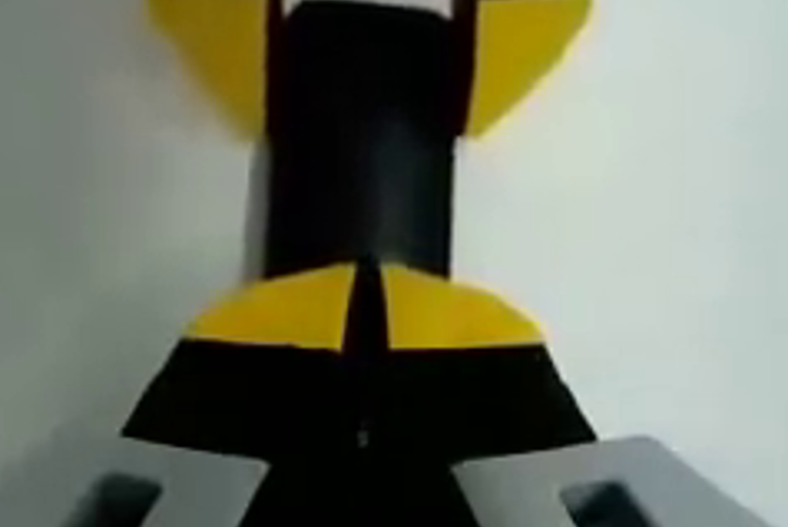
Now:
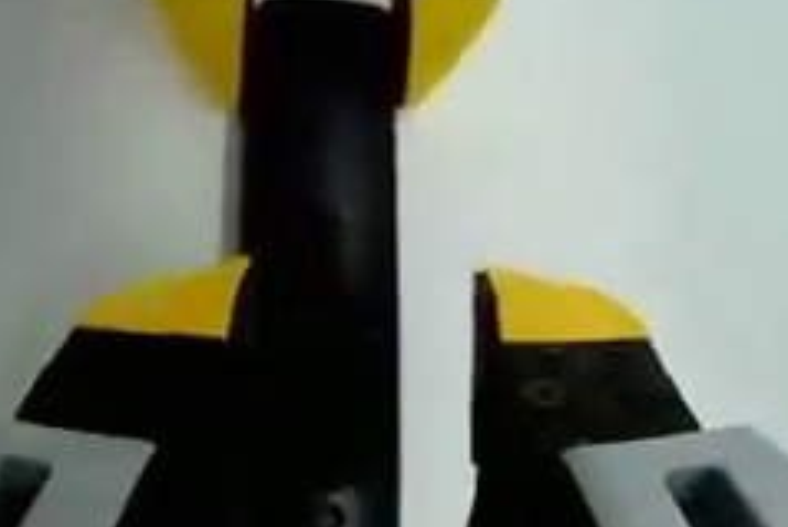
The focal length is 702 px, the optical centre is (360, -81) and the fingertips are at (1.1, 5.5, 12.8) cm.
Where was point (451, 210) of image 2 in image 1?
[518, 247]
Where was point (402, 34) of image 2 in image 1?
[465, 54]
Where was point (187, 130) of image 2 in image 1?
[207, 167]
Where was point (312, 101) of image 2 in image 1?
[354, 119]
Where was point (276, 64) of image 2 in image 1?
[308, 74]
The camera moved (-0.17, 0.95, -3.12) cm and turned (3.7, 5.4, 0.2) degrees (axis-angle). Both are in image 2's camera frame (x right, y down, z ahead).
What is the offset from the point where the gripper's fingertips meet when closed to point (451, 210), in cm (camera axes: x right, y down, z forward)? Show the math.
Match in image 1: (518, 247)
Lens distortion: too large to triangulate
Depth by eye ≈ 17.4 cm
Right of the camera ≈ 2.4 cm
Down from the camera ≈ 7.7 cm
Offset = (right, down, depth) - fingertips = (2.4, 7.7, 17.4) - (1.1, 5.5, 12.8) = (1.3, 2.2, 4.6) cm
Would closing now pinch that exact spot? no
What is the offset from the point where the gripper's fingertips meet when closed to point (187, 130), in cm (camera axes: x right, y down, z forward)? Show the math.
Match in image 1: (207, 167)
Lens distortion: large, but it has little effect on this depth
Corrected for the turn = (207, 167) rotated by (-3.7, -5.4, -0.2) degrees = (132, 227)
Parallax in y = 227 - 130 = 97 px
Pixels from centre = 227 - (-81) = 308 px
Depth = (focal length * move down - pixels from centre * move ahead) / parallax = (702 * 0.95 - 308 * (-3.12)) / 97 = (666.9 - (-960.96)) / 97 = 1627.86 / 97 = 16.8 cm
Right of the camera ≈ -4.4 cm
Down from the camera ≈ 5.4 cm
Offset = (right, down, depth) - fingertips = (-4.4, 5.4, 16.8) - (1.1, 5.5, 12.8) = (-5.5, -0.1, 4.0) cm
Would closing now pinch that exact spot? no
